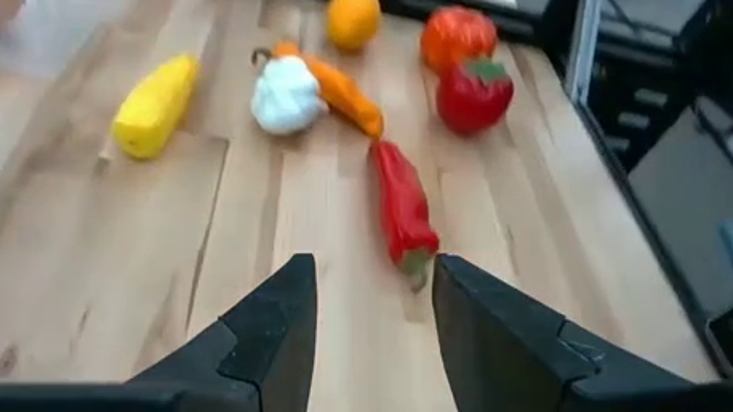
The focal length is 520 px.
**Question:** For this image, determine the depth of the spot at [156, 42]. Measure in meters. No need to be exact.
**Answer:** Maybe 0.46 meters.

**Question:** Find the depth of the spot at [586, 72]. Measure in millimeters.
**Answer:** About 613 millimeters.

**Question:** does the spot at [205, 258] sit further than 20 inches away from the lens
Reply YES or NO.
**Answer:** NO

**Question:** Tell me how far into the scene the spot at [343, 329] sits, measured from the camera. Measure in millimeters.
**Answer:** It's 320 millimeters away.

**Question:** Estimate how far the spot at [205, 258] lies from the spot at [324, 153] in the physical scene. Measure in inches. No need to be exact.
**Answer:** About 6 inches.

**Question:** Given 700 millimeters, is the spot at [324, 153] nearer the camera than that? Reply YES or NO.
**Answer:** YES

